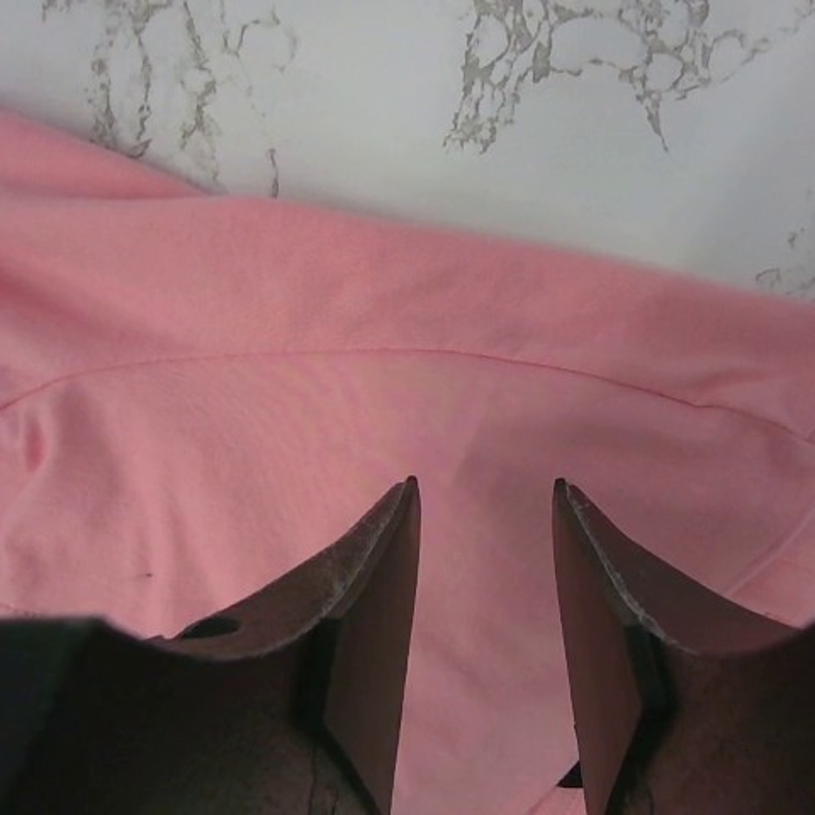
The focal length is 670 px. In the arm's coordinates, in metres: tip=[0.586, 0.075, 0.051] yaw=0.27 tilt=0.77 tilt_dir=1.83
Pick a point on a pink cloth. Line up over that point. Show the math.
Pink cloth: pixel (199, 377)
Where the gripper would land: (484, 476)
Offset right in the image ≈ -0.076 m
Offset up in the image ≈ 0.026 m
Image right, in the arm's axes = (cos(yaw), sin(yaw)) = (cos(0.27), sin(0.27)) = (0.964, 0.267)
Image up, in the arm's axes = (-sin(yaw), cos(yaw)) = (-0.267, 0.964)
Move = offset right × image right + offset up × image up = -0.076 × (0.964, 0.267) + 0.026 × (-0.267, 0.964) = (-0.080, 0.005) m
New position = tip + move = (0.586, 0.075) + (-0.080, 0.005) = (0.506, 0.080) m
Distance to move = √((-0.080)² + 0.005²) = 0.080 m
Lined up already (within 0.02 m)? 0.080 ≥ 0.02, so no
